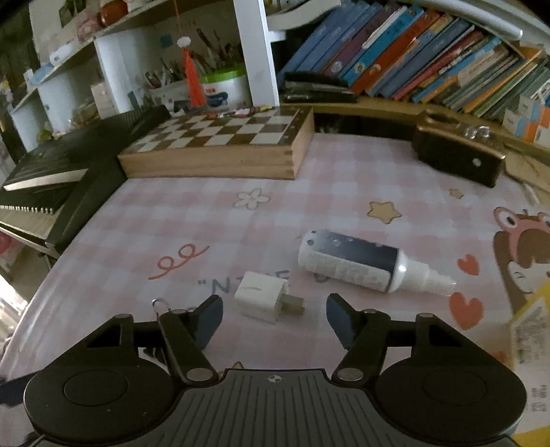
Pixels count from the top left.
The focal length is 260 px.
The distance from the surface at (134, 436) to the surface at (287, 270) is 0.178 m.
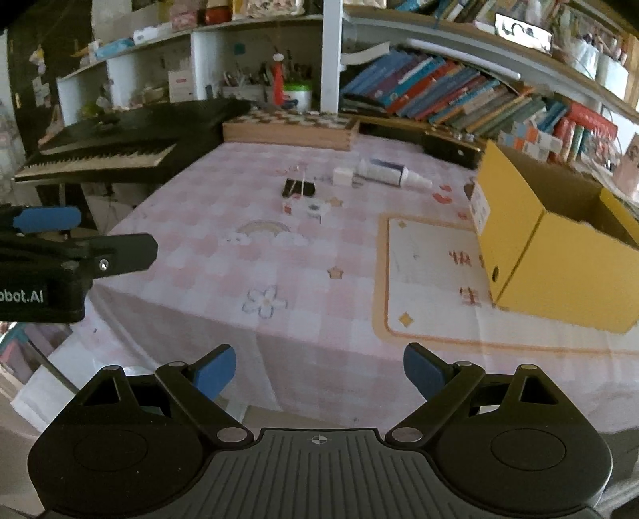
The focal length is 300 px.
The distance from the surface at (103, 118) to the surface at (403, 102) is 0.986 m.
